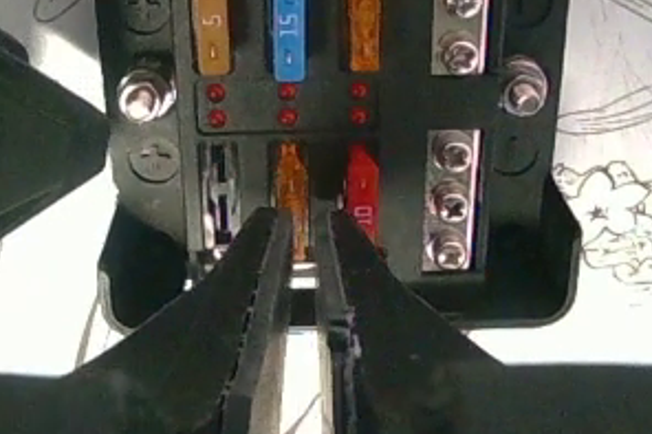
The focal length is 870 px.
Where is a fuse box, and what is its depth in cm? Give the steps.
Position in the image: (335, 25)
Edges: (107, 90), (557, 87)
Size in the image = √((557 - 107)² + (90 - 87)²) = 450 px
Physical size ≈ 8.3 cm
Distance = focal length × physical size / size in the image = 870 × 8.3 / 450 = 16.0 cm
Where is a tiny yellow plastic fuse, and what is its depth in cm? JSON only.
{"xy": [291, 175], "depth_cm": 15.9}
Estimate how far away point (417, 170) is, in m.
0.160
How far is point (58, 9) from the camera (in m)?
0.172
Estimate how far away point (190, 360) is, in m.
0.082
